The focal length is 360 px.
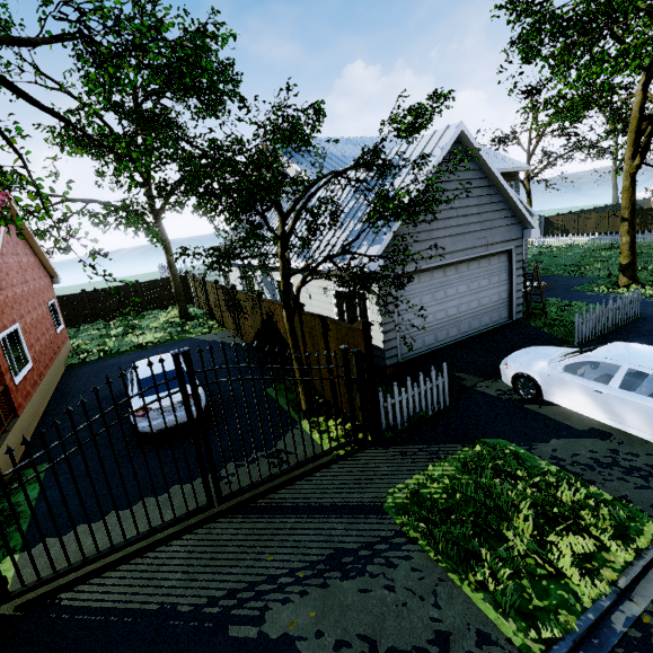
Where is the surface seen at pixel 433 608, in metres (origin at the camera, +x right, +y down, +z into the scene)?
(1.29, 3.40, 4.55)

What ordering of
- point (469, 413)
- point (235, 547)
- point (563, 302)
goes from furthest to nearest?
1. point (563, 302)
2. point (469, 413)
3. point (235, 547)

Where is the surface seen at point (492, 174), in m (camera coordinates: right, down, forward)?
(4.85, -4.49, 10.56)

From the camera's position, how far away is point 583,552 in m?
5.03

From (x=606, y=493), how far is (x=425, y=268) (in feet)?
20.9

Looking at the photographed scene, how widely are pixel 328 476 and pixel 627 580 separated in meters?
4.31

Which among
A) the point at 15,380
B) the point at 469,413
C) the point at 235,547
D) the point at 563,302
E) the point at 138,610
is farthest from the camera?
the point at 563,302

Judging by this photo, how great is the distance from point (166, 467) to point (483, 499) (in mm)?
6142

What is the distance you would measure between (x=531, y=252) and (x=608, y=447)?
2708cm

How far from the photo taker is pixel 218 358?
14070 millimetres

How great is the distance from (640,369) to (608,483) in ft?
7.05

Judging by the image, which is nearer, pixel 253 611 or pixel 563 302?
pixel 253 611

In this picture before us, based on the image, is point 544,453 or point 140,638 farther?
point 544,453

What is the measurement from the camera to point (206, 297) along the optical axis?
21.3 meters

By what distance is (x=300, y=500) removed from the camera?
6.43 m

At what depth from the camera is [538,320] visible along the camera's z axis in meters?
13.2

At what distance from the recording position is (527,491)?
19.4 feet

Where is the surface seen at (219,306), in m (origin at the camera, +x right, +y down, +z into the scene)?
(-5.55, -1.09, 18.48)

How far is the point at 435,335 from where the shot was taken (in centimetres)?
1102

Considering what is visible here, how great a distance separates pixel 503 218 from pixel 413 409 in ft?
23.0

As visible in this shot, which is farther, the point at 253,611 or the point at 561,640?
the point at 253,611

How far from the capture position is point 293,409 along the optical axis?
940 cm

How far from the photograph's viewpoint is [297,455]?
7.03 meters
